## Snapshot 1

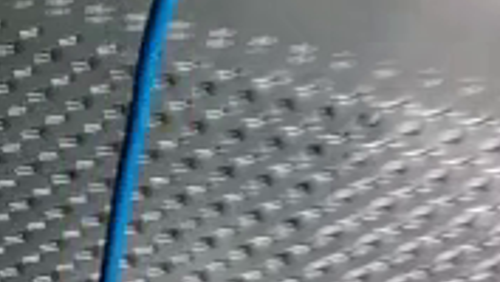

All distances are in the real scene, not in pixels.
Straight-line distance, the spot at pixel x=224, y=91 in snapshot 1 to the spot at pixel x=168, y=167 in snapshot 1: 5 cm.
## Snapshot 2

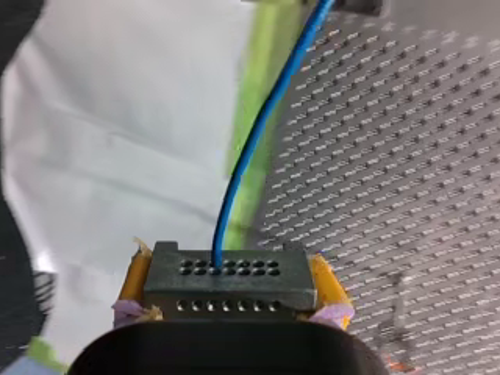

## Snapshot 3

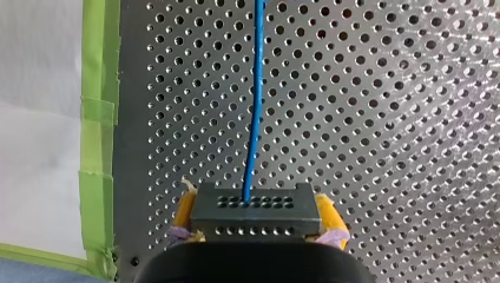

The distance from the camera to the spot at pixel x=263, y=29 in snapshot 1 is 42 cm.
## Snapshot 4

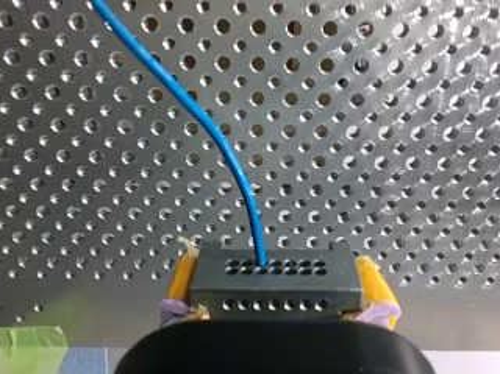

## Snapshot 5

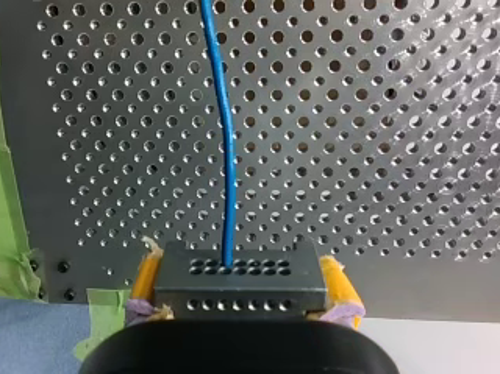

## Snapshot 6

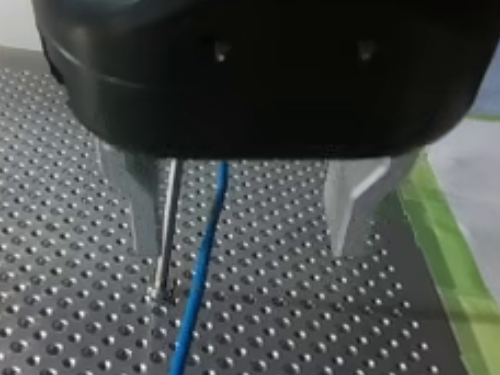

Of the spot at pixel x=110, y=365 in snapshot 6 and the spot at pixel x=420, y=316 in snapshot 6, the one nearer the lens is the spot at pixel x=110, y=365 in snapshot 6.
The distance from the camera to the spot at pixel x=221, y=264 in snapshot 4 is 12 cm.
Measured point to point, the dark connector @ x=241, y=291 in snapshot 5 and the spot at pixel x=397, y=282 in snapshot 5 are 32 cm apart.
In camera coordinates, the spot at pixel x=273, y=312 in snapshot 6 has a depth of 44 cm.
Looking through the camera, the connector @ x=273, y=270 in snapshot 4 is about 12 cm away.
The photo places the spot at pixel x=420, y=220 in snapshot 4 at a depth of 31 cm.
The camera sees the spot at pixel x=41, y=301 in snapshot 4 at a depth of 35 cm.
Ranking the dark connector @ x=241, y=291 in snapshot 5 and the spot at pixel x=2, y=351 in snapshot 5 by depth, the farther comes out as the spot at pixel x=2, y=351 in snapshot 5.
